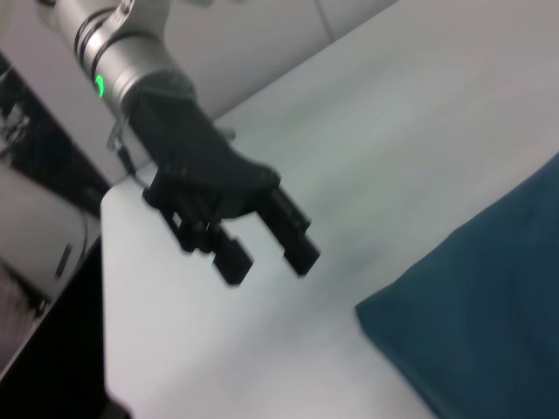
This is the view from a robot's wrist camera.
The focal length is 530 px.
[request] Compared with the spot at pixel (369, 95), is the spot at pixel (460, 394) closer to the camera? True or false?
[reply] True
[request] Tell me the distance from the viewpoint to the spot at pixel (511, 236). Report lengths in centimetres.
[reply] 36.6 centimetres
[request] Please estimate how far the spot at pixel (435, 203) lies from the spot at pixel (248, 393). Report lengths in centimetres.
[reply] 20.6 centimetres
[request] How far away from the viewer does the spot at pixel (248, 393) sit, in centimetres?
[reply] 37.9 centimetres
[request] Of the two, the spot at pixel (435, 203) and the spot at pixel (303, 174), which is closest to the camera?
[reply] The spot at pixel (435, 203)
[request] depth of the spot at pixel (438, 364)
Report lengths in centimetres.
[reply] 32.8 centimetres
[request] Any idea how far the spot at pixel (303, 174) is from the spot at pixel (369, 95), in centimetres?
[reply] 13.3 centimetres
